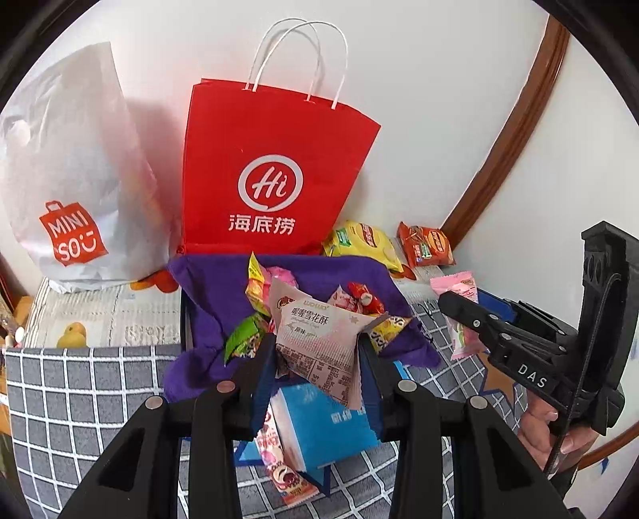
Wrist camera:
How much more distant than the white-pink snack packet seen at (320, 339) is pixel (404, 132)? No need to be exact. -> It's 0.29 metres deeper.
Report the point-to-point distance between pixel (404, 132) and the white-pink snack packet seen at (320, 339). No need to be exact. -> It's about 0.46 metres.
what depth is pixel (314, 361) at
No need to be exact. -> Approximately 0.11 metres.
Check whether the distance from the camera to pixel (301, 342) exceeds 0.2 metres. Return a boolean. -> false
